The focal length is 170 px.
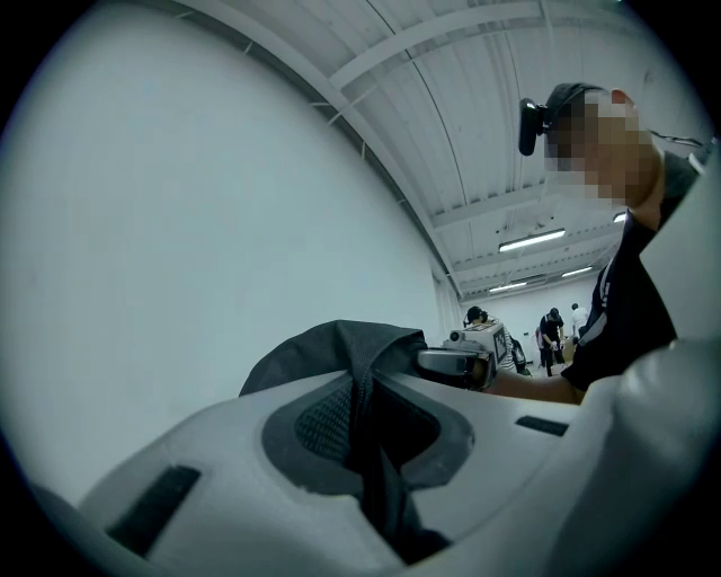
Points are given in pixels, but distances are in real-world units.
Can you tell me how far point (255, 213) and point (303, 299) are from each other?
28.8cm

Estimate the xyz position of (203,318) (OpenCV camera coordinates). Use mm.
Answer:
(-319, 60, 271)

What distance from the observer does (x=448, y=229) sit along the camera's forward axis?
2305 mm

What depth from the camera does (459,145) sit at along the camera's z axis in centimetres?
112.0

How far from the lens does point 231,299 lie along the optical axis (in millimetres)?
330

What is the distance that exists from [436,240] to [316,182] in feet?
6.707

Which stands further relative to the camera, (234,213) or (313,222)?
(313,222)

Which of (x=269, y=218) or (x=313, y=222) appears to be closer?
(x=269, y=218)

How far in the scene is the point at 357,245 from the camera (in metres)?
0.825

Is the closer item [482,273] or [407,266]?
[407,266]

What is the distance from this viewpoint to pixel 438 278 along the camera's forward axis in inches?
133.50

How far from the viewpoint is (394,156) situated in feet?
4.222

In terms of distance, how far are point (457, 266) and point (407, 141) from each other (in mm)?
2906

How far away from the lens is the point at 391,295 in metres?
1.020

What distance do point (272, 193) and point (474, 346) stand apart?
0.656 metres

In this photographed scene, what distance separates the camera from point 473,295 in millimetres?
4687

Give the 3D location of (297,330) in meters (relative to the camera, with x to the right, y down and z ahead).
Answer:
(-0.177, 0.119, 0.458)
